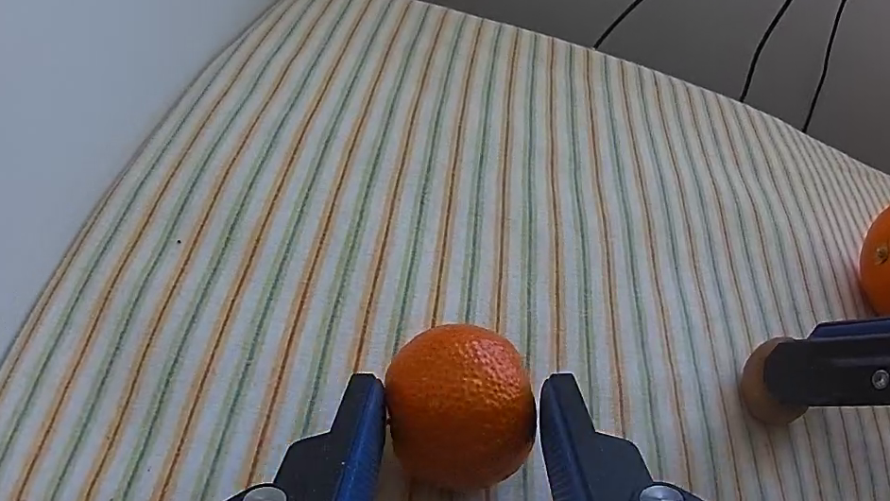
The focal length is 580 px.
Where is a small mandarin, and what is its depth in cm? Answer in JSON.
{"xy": [460, 404], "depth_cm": 10.6}
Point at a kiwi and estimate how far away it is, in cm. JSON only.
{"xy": [759, 392], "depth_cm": 15.3}
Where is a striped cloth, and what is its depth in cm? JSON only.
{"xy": [476, 198], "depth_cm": 18.8}
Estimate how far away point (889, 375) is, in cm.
10.8
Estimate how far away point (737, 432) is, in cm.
15.1
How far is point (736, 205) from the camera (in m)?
0.22
